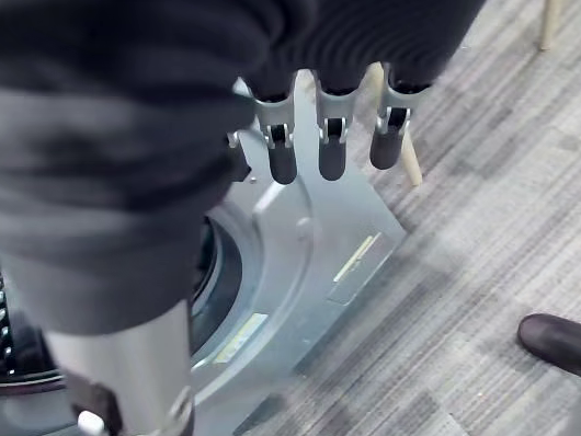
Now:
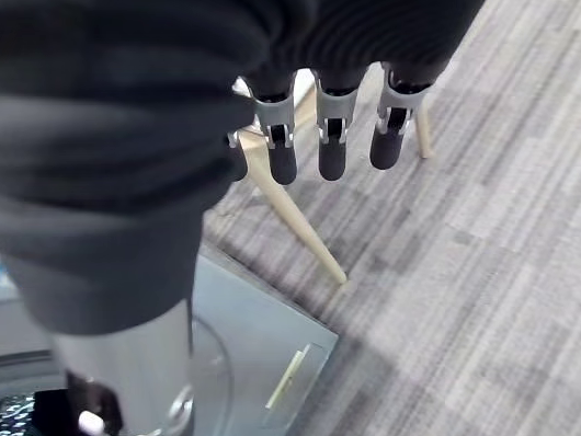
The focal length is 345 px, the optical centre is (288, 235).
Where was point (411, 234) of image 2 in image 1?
[507, 137]
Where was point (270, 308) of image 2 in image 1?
[350, 180]
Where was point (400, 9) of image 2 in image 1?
on the gripper
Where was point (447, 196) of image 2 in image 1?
[561, 95]
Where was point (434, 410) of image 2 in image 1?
[497, 308]
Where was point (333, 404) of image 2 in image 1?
[393, 293]
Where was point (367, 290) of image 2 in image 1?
[444, 193]
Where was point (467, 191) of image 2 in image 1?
out of view
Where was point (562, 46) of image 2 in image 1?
out of view
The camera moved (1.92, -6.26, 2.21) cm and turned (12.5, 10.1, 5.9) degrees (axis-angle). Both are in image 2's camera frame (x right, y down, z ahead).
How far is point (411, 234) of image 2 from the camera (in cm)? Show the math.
Match in image 1: (507, 137)
Lens distortion: small
Without the rotation = (507, 137) rotated by (-12.5, -10.1, -5.9) degrees = (417, 203)
Disparity in y = 203 - 234 = -31 px
Pixels from centre = 203 - 235 = -32 px
Depth = (focal length * move down - pixels from centre * move ahead) / disparity = (345 * (-6.26) - (-32) * 2.21) / (-31) = (-2159.7 - (-70.72)) / (-31) = -2088.98 / (-31) = 67.4 cm
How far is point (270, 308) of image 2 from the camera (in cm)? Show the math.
Match in image 1: (350, 180)
Lens distortion: small
Without the rotation = (350, 180) rotated by (-12.5, -10.1, -5.9) degrees = (286, 253)
Disparity in y = 253 - 308 = -55 px
Pixels from centre = 253 - 235 = 18 px
Depth = (focal length * move down - pixels from centre * move ahead) / disparity = (345 * (-6.26) - 18 * 2.21) / (-55) = (-2159.7 - 39.78) / (-55) = -2199.48 / (-55) = 40.0 cm
